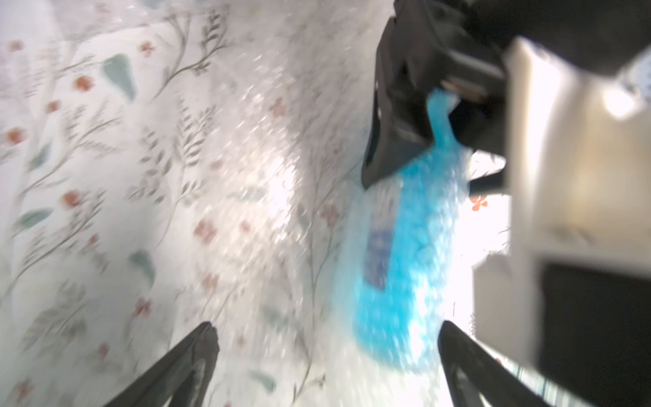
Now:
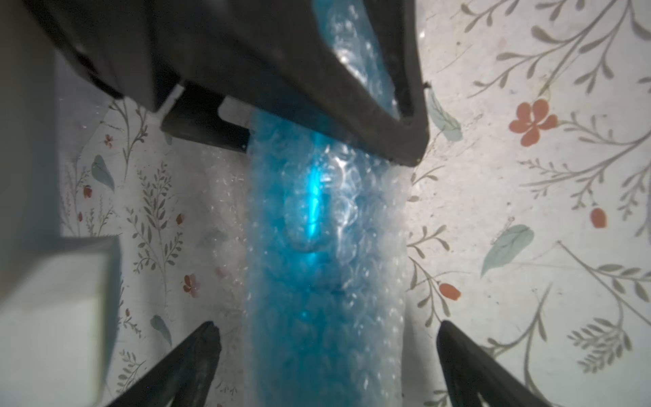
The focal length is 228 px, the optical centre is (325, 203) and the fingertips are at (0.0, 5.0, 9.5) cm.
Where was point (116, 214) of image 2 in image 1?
[124, 127]
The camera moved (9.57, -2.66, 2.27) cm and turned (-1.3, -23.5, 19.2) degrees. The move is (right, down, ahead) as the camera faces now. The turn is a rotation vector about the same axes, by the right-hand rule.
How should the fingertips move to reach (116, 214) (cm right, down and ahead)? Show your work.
Match in image 1: (124, 127)
Lens distortion: small
Without the rotation = (124, 127) rotated by (1.3, 23.5, -19.2) degrees = (239, 181)
Parallax in x = 239 - 116 = 123 px
Pixels from centre = 239 - 325 = -86 px
Depth = (focal length * move right - pixels from centre * move ahead) / parallax = (228 * 9.57 - (-86) * 2.27) / 123 = (2181.96 - (-195.22)) / 123 = 2377.18 / 123 = 19.3 cm
Right of the camera = (x - centre x) * depth / focal length = (116 - 325) * 19.3 / 228 = -17.7 cm
Down from the camera = (y - centre y) * depth / focal length = (214 - 203) * 19.3 / 228 = 0.9 cm
From the fingertips = (right, down, depth) - fingertips = (-17.7, 0.9, 19.3) - (0.0, 5.0, 9.5) = (-17.7, -4.1, 9.8) cm
Between the fingers? no
